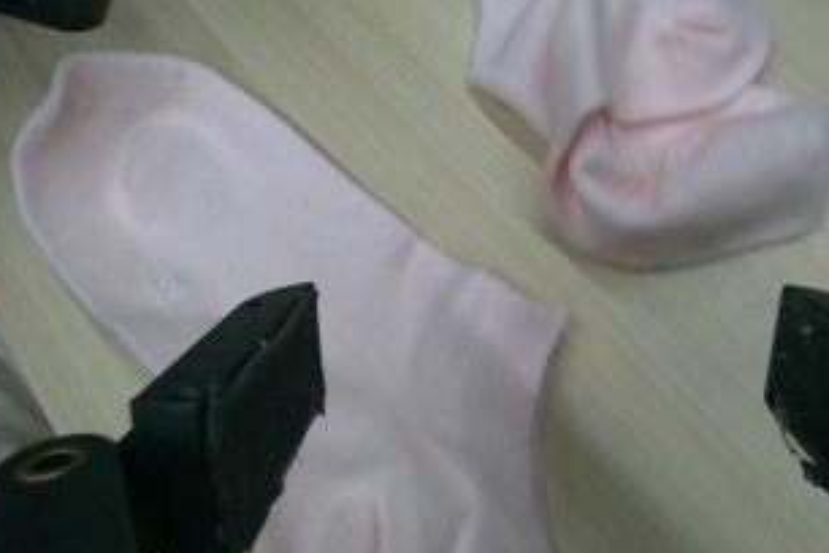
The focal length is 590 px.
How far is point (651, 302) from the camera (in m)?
0.155
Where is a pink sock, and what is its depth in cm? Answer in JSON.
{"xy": [621, 47], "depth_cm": 16.2}
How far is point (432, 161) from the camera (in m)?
0.173
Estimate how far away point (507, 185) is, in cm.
16.9
